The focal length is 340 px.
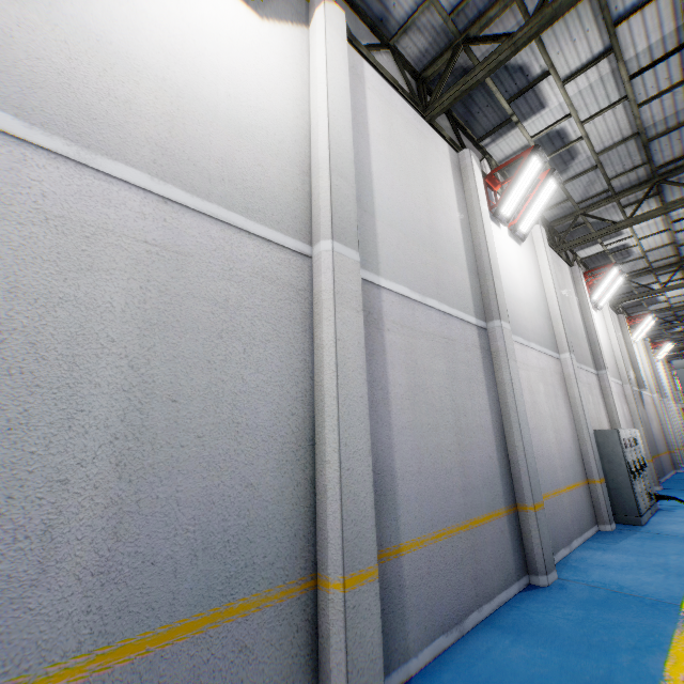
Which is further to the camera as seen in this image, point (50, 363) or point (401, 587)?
point (401, 587)

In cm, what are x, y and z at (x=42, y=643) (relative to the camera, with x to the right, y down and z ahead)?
(-149, 150, 170)

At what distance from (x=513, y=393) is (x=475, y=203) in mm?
3829

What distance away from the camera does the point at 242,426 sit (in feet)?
8.73

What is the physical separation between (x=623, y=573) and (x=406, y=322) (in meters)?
5.30

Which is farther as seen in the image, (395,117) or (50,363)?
(395,117)

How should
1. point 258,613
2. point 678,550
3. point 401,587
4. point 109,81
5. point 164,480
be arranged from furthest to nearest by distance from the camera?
point 678,550
point 401,587
point 109,81
point 258,613
point 164,480

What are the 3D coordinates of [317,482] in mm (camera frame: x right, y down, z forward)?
(-209, 1222, 2973)

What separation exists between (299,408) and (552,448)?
249 inches

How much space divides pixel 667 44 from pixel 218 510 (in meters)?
10.7

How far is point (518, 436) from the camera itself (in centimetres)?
559

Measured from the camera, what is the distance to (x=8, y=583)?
1.67 metres

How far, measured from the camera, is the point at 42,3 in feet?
7.90

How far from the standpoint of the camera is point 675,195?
10.7 m

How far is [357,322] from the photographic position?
3516 millimetres

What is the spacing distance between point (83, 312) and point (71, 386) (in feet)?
1.52

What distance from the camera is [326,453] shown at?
9.71 ft

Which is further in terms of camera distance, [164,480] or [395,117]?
[395,117]

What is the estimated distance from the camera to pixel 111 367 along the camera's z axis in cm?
217

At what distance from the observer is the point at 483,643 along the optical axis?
365 cm

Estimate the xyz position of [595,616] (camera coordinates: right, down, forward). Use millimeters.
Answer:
(3053, 3297, 4113)

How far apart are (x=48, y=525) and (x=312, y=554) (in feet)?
5.97

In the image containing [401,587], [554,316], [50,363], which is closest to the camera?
[50,363]
